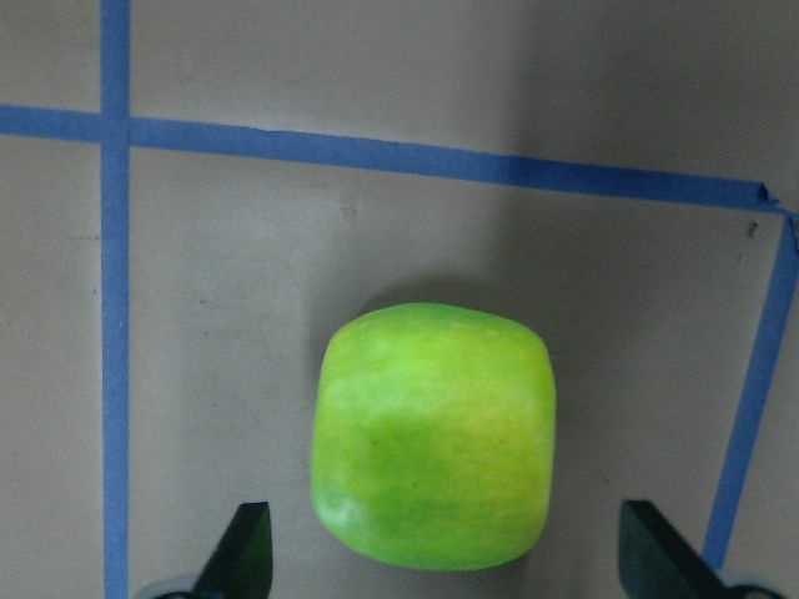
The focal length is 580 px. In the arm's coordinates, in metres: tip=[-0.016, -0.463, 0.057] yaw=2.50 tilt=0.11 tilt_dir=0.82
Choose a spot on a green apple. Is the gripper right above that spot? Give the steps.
Green apple: at (433, 431)
Where the gripper would land: (447, 509)
Gap right in the image ≈ -0.005 m
Gap up in the image ≈ 0.028 m
Image right, in the arm's axes = (cos(yaw), sin(yaw)) = (cos(2.50), sin(2.50)) = (-0.801, 0.598)
Image up, in the arm's axes = (-sin(yaw), cos(yaw)) = (-0.598, -0.801)
Move = gap right × image right + gap up × image up = -0.005 × (-0.801, 0.598) + 0.028 × (-0.598, -0.801) = (-0.013, -0.025) m
Target = tip + move = (-0.016, -0.463) + (-0.013, -0.025) = (-0.029, -0.488) m
Length of the move = √((-0.013)² + (-0.025)²) = 0.028 m
Lined up (within 0.02 m)? 0.028 ≥ 0.02, so no
